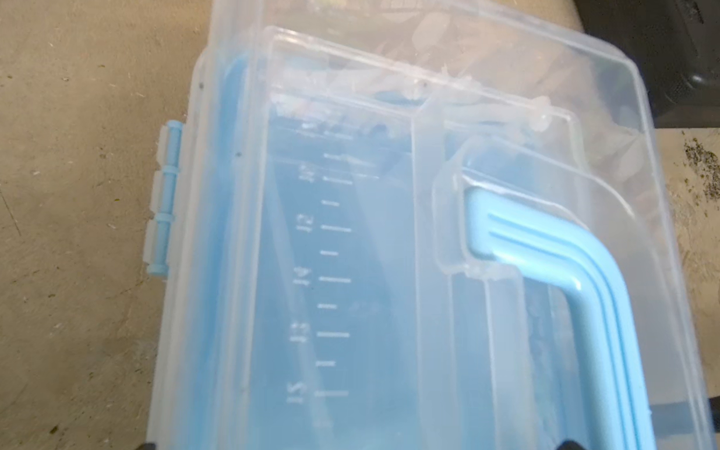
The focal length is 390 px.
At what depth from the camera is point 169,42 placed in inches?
8.69

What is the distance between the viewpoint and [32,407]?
15.5cm

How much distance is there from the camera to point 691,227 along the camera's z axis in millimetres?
332

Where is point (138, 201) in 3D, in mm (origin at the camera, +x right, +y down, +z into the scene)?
(-107, -10, 191)

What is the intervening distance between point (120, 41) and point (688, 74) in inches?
14.47

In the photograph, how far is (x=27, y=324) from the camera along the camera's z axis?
6.40 inches

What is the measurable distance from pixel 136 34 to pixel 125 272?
121 millimetres

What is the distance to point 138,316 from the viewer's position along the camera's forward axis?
0.177 m

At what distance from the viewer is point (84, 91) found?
19.8 centimetres

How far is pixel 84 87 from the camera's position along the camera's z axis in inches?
7.83

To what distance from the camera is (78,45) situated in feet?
0.669

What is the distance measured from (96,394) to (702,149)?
0.499 metres

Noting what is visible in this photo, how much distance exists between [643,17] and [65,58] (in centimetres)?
38.5

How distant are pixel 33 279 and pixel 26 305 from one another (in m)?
0.011

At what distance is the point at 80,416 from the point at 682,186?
0.452m

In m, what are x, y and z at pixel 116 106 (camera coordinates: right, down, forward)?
(-0.122, -0.055, 0.201)

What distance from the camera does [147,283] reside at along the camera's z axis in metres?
0.182

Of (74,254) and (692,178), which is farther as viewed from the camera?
(692,178)

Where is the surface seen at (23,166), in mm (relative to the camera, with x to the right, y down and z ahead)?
(-152, -24, 180)
